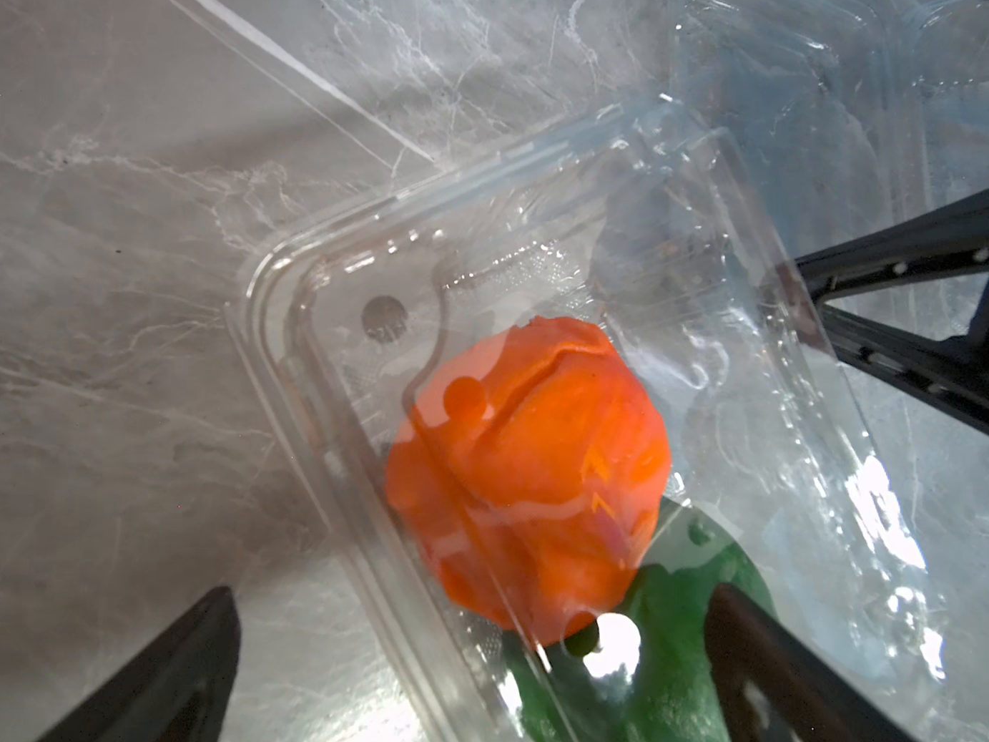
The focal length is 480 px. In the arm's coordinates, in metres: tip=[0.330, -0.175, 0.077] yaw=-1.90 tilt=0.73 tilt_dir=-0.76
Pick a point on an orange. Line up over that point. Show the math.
Orange: at (529, 472)
Where the gripper would land: (412, 545)
Error right in the picture ≈ 0.013 m
Error up in the picture ≈ 0.024 m
Picture right, in the arm's axes = (cos(yaw), sin(yaw)) = (cos(-1.90), sin(-1.90)) = (-0.323, -0.946)
Picture up, in the arm's axes = (-sin(yaw), cos(yaw)) = (0.946, -0.323)
Move = error right × picture right + error up × picture up = 0.013 × (-0.323, -0.946) + 0.024 × (0.946, -0.323) = (0.019, -0.020) m
Goal = tip + move = (0.330, -0.175) + (0.019, -0.020) = (0.349, -0.195) m
Length of the move = √(0.019² + (-0.020)²) = 0.028 m
Lined up to begin with (within 0.02 m)? 0.028 ≥ 0.02, so no
